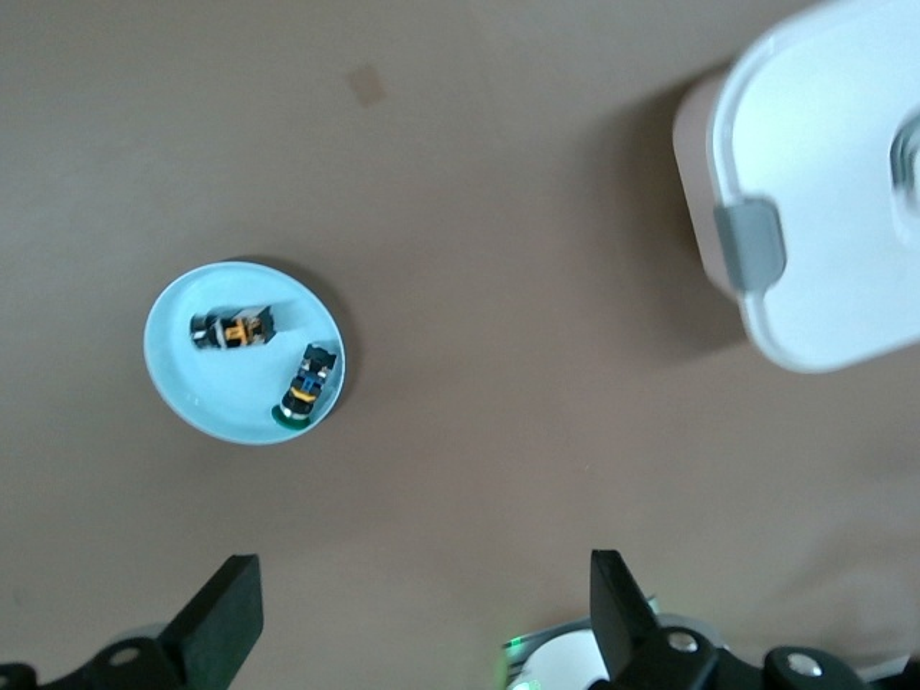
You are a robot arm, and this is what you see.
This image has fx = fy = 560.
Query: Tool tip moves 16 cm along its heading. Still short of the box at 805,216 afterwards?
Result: yep
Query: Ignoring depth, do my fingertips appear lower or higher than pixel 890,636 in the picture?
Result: higher
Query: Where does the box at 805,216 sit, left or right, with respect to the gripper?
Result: right
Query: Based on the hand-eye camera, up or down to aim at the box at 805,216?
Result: up
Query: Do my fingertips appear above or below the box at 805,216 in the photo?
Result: below
